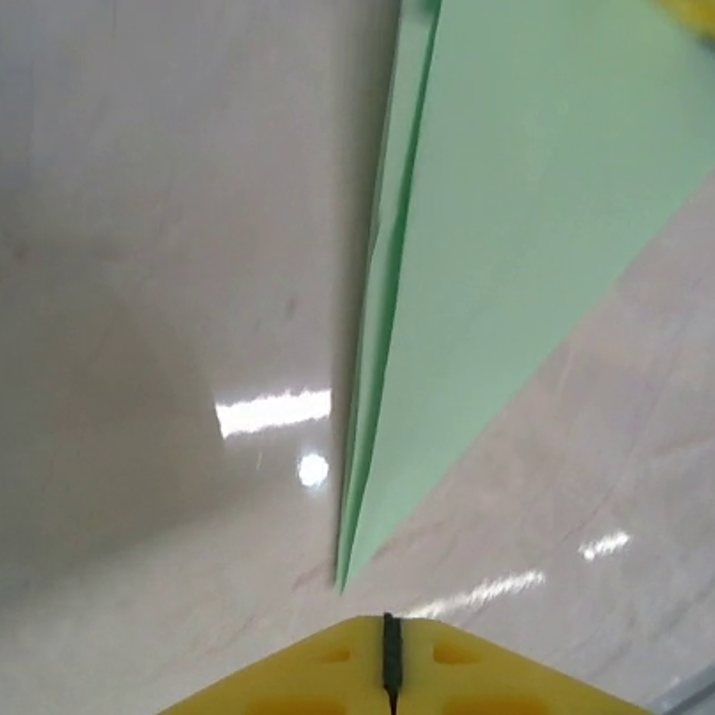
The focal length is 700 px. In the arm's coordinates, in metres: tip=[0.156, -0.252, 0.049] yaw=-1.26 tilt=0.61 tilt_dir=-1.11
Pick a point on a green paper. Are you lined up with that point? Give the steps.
Green paper: at (561, 117)
Spot straight below the gripper: (276, 540)
Gap right in the image ≈ 0.060 m
Gap up in the image ≈ 0.068 m
Image right, in the arm's axes = (cos(yaw), sin(yaw)) = (cos(-1.26), sin(-1.26)) = (0.306, -0.952)
Image up, in the arm's axes = (-sin(yaw), cos(yaw)) = (0.952, 0.306)
Move = gap right × image right + gap up × image up = 0.060 × (0.306, -0.952) + 0.068 × (0.952, 0.306) = (0.083, -0.036) m
New position = tip + move = (0.156, -0.252) + (0.083, -0.036) = (0.239, -0.288) m
Length of the move = √(0.083² + (-0.036)²) = 0.090 m
Lined up (within 0.02 m)? 0.090 ≥ 0.02, so no
